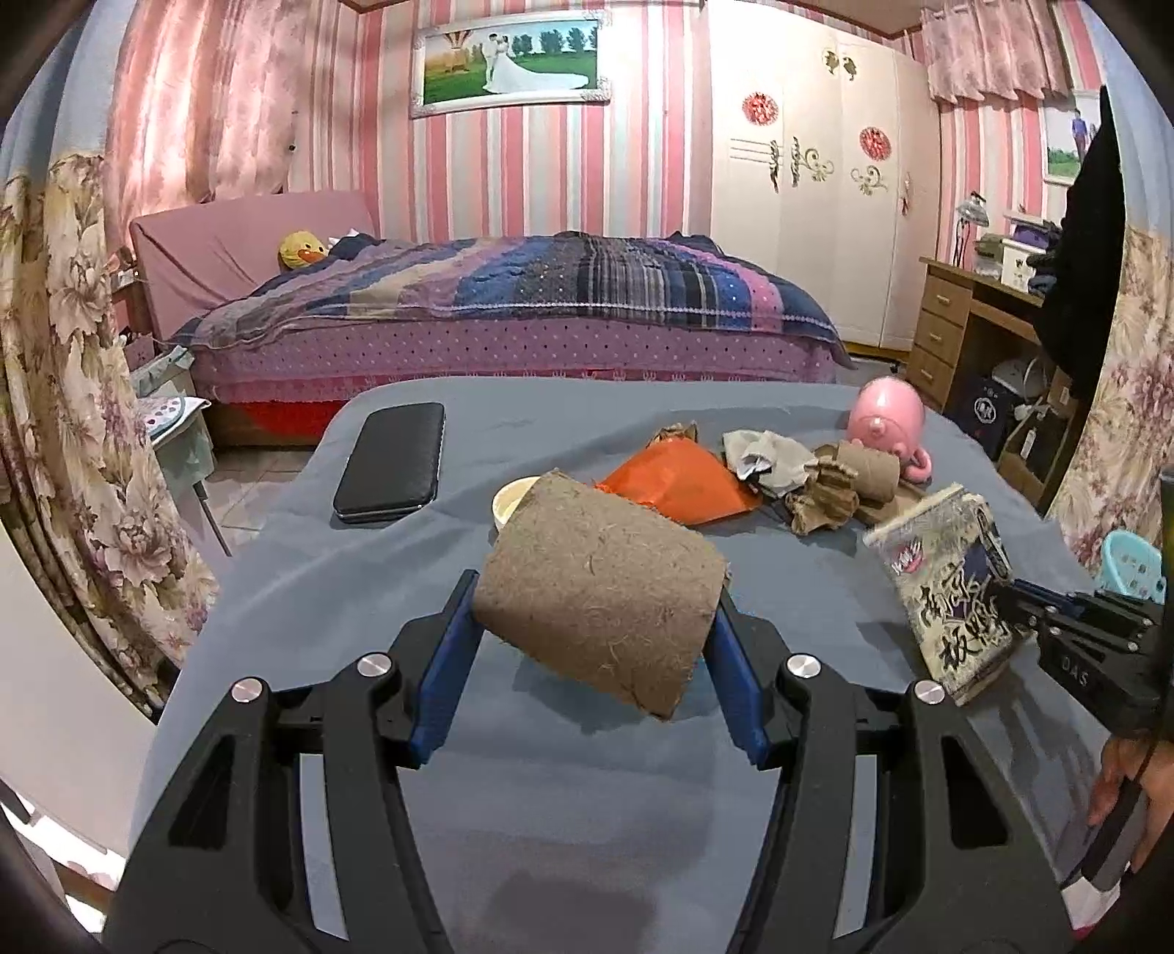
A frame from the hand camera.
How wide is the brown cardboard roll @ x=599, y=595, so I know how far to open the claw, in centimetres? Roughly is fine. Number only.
6
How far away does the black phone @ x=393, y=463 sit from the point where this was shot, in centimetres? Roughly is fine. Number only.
34
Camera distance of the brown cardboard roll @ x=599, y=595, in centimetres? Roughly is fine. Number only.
10
